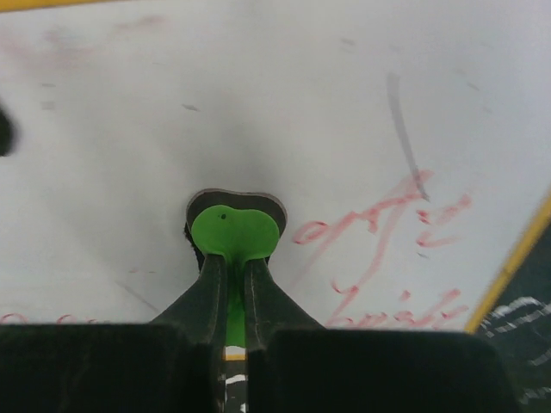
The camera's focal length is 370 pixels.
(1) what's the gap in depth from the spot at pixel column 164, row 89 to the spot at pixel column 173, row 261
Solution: about 1.9 inches
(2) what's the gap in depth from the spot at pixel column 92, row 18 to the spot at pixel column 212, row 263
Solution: about 1.0 inches
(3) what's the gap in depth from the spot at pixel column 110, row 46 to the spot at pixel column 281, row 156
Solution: about 1.1 inches
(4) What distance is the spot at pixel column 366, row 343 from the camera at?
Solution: about 1.4 inches
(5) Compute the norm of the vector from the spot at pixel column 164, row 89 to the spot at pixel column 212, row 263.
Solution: about 2.2 inches
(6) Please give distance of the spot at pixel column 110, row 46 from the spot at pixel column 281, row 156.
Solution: about 2.4 inches
